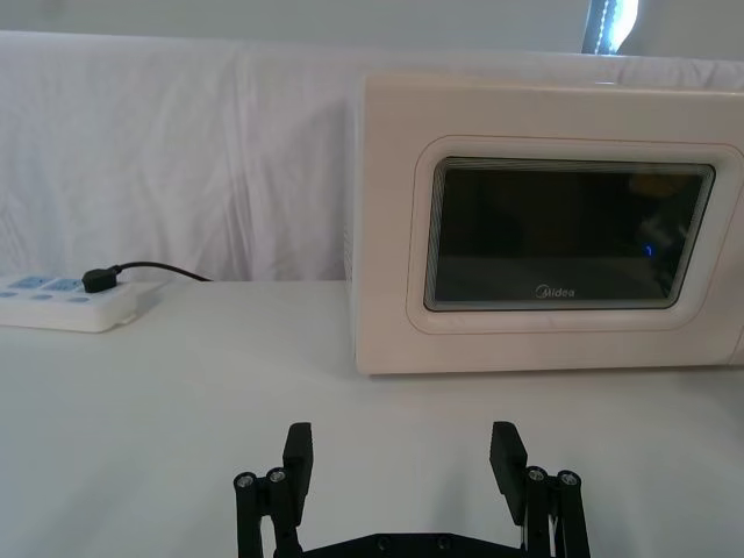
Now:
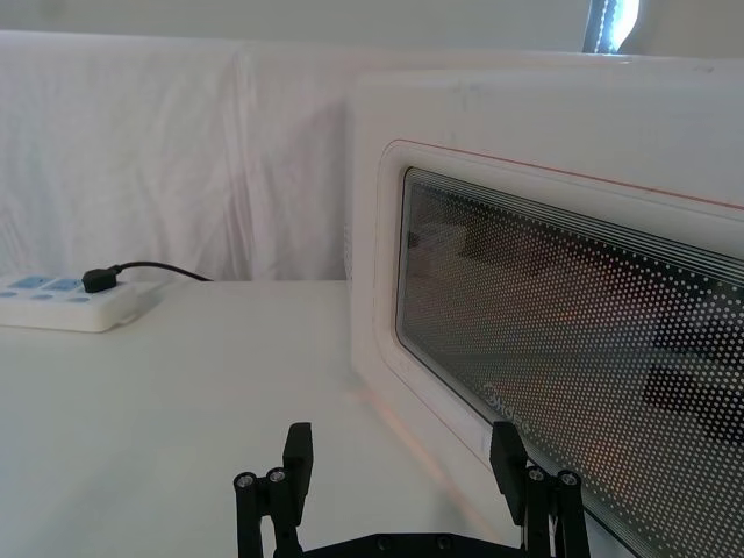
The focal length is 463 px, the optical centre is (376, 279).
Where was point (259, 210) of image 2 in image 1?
[259, 211]
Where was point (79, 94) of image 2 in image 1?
[79, 95]
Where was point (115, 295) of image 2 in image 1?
[115, 295]
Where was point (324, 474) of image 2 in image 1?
[325, 473]
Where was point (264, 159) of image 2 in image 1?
[264, 159]
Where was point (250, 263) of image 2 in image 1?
[250, 263]
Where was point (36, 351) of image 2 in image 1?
[36, 351]
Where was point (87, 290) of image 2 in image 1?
[87, 290]
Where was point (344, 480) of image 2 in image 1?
[345, 479]
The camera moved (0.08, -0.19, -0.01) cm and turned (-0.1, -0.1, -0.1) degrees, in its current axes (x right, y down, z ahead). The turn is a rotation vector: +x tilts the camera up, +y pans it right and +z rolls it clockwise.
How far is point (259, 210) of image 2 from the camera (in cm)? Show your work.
Match in image 1: (259, 211)
Lens distortion: small
With the camera's turn undone = (259, 211) rotated by (0.1, 0.1, 0.1) degrees = (260, 210)
Parallax in x = 260 - 259 = 1 px, too small to triangulate
Estimated depth ≈ 65.0 cm
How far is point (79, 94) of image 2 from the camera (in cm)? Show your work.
Match in image 1: (79, 95)
Lens distortion: small
With the camera's turn undone = (79, 95) rotated by (0.1, 0.1, 0.1) degrees = (80, 94)
Parallax in x = 80 - 79 = 1 px, too small to triangulate
Estimated depth ≈ 57.4 cm
